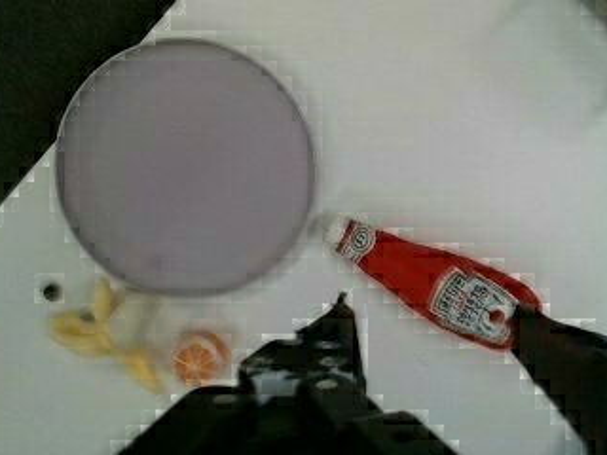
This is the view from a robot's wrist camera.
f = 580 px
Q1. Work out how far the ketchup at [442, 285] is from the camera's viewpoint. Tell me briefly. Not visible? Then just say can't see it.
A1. The camera is 52.1 centimetres from the ketchup at [442, 285].

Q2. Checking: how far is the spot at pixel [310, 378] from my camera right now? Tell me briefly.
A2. Approximately 11.1 centimetres.

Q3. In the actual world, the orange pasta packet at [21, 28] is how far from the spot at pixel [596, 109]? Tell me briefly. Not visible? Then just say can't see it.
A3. can't see it

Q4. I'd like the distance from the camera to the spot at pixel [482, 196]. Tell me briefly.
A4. Roughly 58.2 centimetres.

